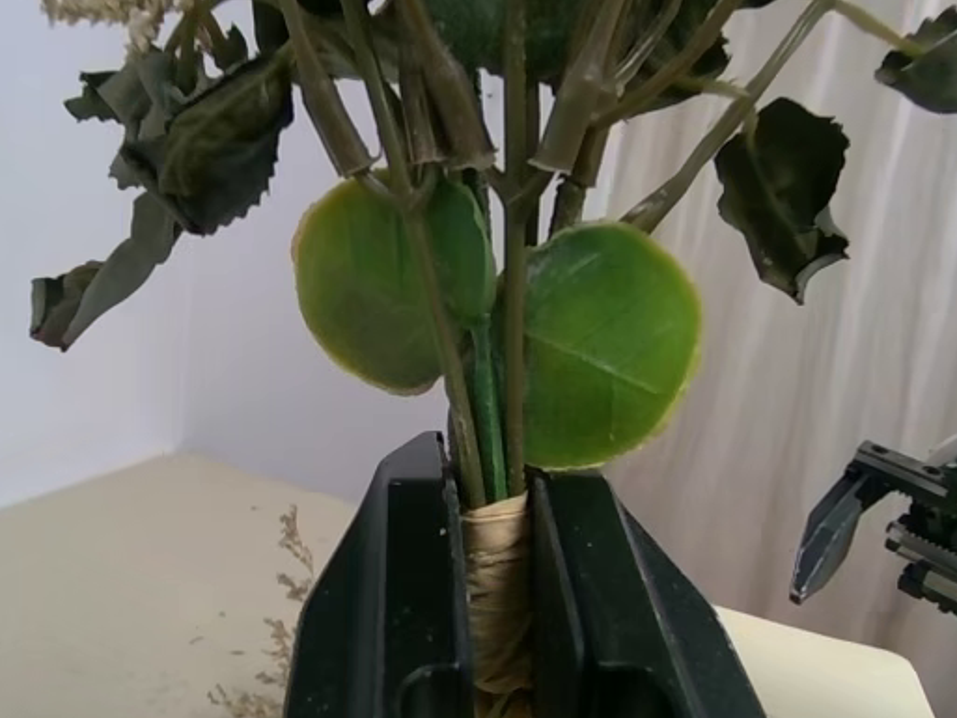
To grasp the green leaf seen at (612,301), what opening width is needed, in m? Format: JSON
Answer: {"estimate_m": 0.019}
